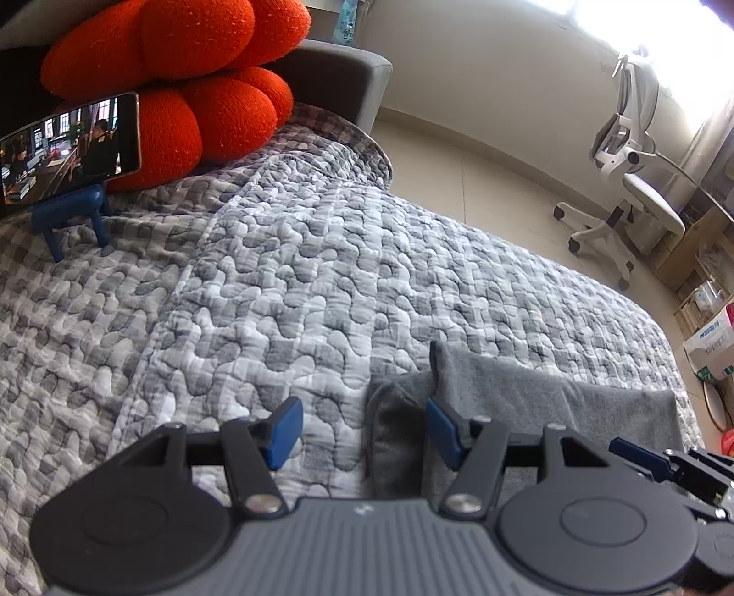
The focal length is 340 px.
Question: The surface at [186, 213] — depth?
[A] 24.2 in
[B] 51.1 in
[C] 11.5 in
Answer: C

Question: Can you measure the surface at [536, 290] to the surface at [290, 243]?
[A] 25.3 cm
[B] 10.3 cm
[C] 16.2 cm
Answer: A

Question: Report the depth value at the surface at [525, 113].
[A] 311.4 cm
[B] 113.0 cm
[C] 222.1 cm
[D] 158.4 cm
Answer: D

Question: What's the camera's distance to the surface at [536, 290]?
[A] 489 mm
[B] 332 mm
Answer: B

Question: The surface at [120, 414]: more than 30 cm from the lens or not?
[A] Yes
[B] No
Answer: B

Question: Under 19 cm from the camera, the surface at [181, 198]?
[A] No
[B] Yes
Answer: A

